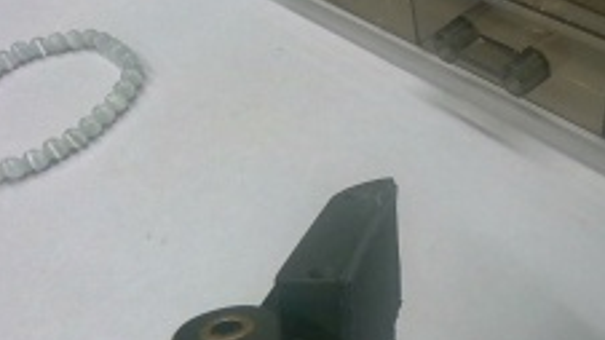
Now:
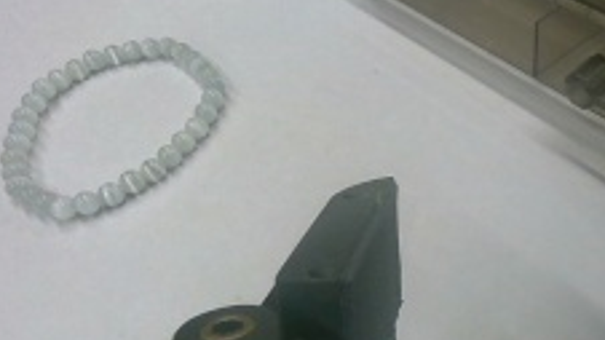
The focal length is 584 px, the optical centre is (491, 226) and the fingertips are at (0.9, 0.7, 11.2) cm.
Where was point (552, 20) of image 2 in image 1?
out of view
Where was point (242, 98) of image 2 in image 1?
[159, 77]
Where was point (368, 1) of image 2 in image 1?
out of view
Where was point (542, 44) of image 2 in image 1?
[419, 14]
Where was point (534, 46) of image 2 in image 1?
[412, 17]
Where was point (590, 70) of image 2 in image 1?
[451, 29]
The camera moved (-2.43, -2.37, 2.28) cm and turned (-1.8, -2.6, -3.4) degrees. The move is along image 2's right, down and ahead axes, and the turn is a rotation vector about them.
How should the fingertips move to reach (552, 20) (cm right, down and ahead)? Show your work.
Match in image 1: out of view, so can't triangulate
Depth by eye ≈ 14.7 cm
Right of the camera = (x - centre x) × depth / focal length = (552 - 491) × 14.7 / 584 = 1.5 cm
Down from the camera = (y - centre y) × depth / focal length = (20 - 226) × 14.7 / 584 = -5.2 cm
From the fingertips = (right, down, depth) - fingertips = (1.5, -5.2, 14.7) - (0.9, 0.7, 11.2) = (0.6, -5.9, 3.5) cm
Between the fingers? no
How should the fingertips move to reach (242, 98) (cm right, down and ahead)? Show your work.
Match in image 1: (159, 77)
Lens distortion: small
Corrected for the turn = (159, 77) rotated by (1.8, 2.6, 3.4) degrees = (200, 43)
Shift in y = 43 - 98 = -55 px
Pixels from centre = 43 - 226 = -183 px
Depth = (focal length × move down - pixels from centre × move ahead) / shift = (584 × (-2.37) - (-183) × 2.28) / (-55) = (-1384.08 - (-417.24)) / (-55) = -966.84 / (-55) = 17.6 cm
Right of the camera = (x - centre x) × depth / focal length = (242 - 491) × 17.6 / 584 = -7.5 cm
Down from the camera = (y - centre y) × depth / focal length = (98 - 226) × 17.6 / 584 = -3.9 cm
From the fingertips = (right, down, depth) - fingertips = (-7.5, -3.9, 17.6) - (0.9, 0.7, 11.2) = (-8.4, -4.6, 6.4) cm
Between the fingers? no
